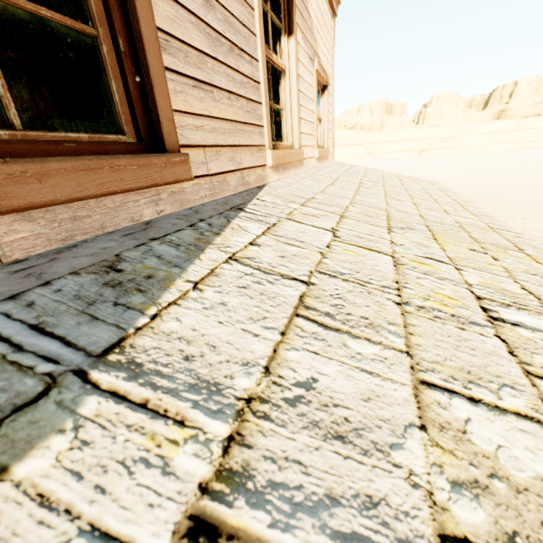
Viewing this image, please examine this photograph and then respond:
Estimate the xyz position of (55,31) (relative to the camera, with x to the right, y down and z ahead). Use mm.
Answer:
(-839, -931, 1055)

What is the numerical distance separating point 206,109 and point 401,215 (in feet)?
5.66

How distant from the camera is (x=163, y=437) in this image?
17.0 inches

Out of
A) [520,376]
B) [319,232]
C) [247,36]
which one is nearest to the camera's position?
[520,376]

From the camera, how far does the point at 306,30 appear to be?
3.58 metres

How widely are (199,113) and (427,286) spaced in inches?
59.0

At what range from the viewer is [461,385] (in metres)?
0.65

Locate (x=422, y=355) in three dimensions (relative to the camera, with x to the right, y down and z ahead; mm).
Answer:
(402, 224, 721)

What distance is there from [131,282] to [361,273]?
33.3 inches

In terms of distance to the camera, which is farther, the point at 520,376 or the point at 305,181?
the point at 305,181

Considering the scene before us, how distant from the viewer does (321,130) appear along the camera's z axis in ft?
17.4

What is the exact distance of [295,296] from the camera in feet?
2.87

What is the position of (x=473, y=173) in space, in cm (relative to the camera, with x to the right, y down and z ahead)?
(2598, -1263, 3500)

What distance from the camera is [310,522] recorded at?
1.21ft

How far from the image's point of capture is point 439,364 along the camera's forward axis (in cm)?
70

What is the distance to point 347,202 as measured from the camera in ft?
8.02

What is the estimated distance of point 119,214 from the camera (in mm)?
1104

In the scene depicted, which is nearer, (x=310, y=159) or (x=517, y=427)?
(x=517, y=427)

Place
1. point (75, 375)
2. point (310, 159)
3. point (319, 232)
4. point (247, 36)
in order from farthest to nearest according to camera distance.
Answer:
1. point (310, 159)
2. point (247, 36)
3. point (319, 232)
4. point (75, 375)

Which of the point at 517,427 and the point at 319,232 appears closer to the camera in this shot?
the point at 517,427

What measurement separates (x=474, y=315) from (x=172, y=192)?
1.42 metres

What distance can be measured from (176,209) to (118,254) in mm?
563

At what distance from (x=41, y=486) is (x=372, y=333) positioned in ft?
2.39
